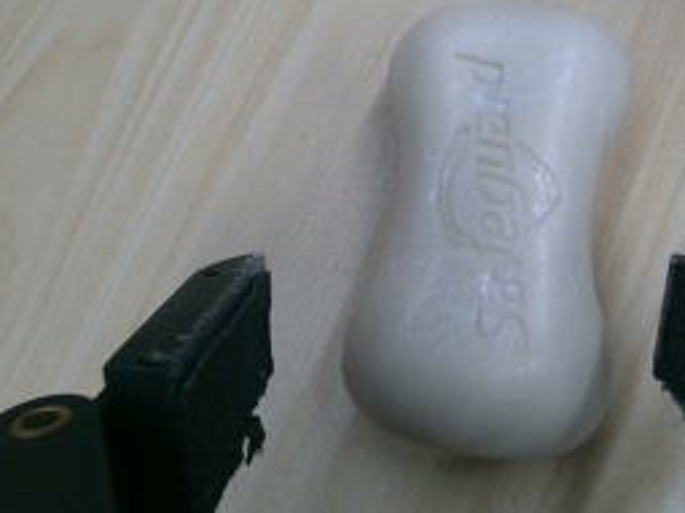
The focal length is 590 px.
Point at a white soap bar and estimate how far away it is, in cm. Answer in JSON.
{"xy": [474, 369], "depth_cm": 10.1}
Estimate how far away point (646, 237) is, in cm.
13.4
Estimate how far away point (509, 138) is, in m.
0.109
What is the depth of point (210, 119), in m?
0.156
